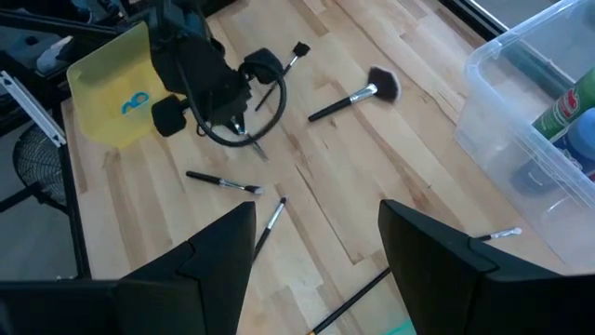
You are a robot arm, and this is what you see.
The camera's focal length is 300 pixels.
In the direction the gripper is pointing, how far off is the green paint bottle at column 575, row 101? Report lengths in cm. 22.4 cm.
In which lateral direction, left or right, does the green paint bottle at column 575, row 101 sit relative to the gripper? Right.
